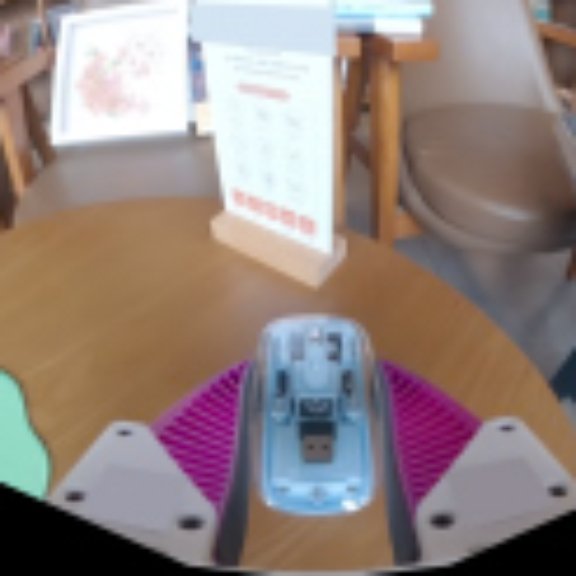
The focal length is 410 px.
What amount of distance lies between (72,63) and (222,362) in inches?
30.22

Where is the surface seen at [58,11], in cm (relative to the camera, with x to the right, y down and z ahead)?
(-107.5, -115.0, 129.5)

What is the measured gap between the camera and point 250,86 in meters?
0.238

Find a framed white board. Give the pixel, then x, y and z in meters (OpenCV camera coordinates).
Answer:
(124,72), at (-0.341, -0.413, 0.692)

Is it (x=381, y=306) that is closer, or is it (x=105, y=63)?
(x=381, y=306)

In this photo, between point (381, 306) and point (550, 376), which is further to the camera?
point (550, 376)

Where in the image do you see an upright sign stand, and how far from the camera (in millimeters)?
[273, 133], 253 millimeters

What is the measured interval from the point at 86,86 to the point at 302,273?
0.692 metres

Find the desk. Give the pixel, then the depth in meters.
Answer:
(124, 297), 0.301 meters

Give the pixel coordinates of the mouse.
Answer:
(316, 414)

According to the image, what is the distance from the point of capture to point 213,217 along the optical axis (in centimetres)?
36.7

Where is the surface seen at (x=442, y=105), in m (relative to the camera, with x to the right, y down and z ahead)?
(0.340, -0.392, 0.790)

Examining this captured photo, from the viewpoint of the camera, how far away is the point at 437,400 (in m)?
0.124

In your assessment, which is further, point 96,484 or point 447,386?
point 447,386

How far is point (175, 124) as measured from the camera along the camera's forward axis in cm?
72.0

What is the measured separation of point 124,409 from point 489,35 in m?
0.996

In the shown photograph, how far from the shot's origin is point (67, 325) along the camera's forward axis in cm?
28.0

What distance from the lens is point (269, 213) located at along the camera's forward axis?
12.08 inches

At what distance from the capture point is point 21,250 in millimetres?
344

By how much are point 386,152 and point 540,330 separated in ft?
2.182

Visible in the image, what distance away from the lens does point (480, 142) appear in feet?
2.146
